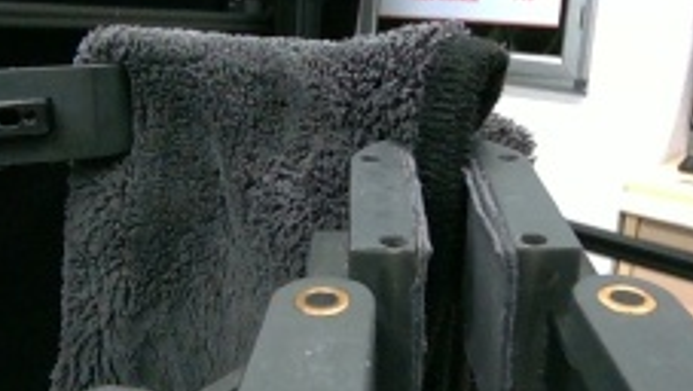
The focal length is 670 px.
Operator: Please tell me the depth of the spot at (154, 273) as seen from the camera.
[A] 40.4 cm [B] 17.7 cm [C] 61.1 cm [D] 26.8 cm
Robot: B
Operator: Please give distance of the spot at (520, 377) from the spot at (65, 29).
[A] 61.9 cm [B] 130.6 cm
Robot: B
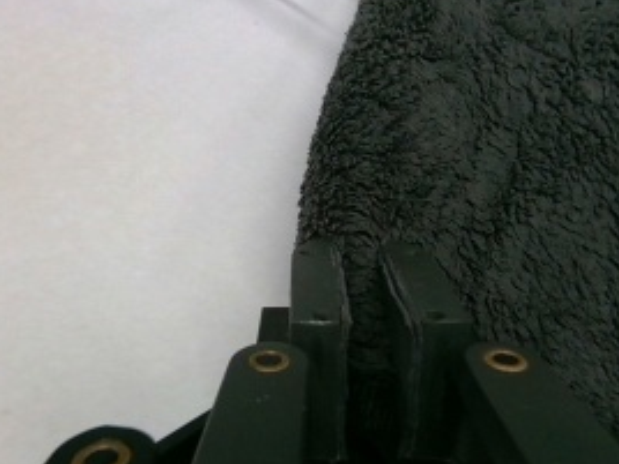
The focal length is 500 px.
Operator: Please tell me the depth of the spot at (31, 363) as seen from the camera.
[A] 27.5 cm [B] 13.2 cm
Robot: B
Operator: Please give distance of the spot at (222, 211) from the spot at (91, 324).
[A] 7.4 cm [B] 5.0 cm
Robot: B
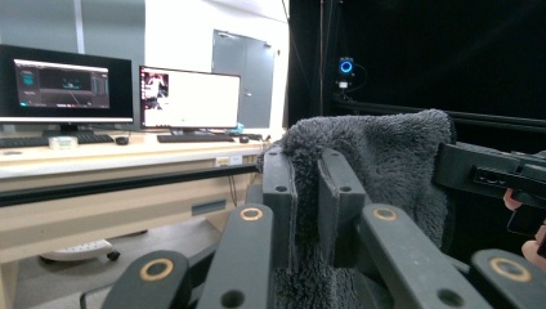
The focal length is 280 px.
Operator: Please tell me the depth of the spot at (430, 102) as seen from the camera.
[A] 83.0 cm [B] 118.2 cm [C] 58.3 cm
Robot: B
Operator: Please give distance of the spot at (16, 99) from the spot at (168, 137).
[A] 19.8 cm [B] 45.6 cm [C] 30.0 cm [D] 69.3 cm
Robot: D
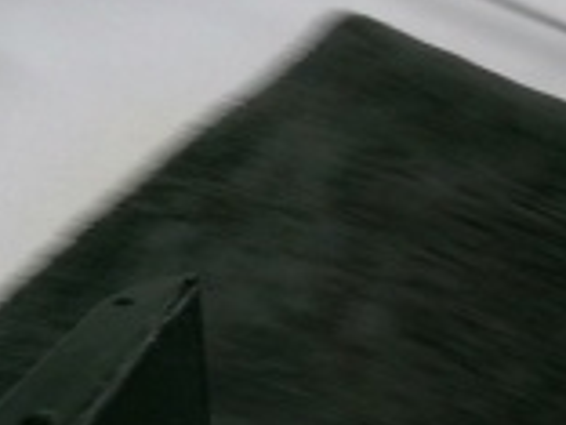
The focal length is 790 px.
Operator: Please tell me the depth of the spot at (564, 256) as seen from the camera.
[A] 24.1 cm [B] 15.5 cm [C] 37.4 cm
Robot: B
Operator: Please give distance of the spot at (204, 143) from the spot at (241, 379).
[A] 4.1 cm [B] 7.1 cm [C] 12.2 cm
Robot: B
